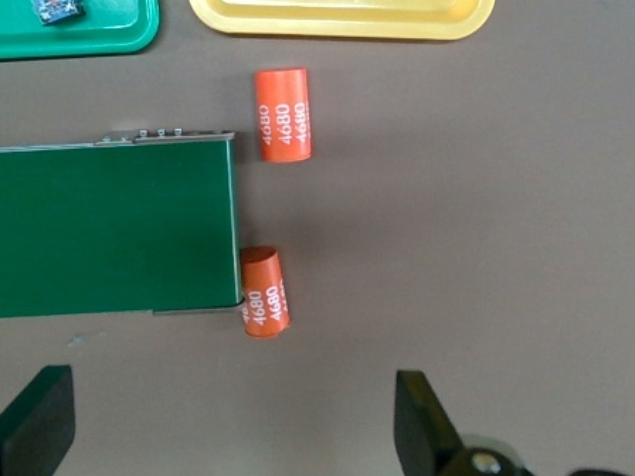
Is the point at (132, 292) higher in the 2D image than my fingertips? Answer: yes
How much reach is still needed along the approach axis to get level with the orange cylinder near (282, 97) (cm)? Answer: roughly 32.2 centimetres
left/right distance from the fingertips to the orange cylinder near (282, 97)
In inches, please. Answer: right: 0.8 inches
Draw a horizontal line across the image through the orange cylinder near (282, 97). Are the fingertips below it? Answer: yes
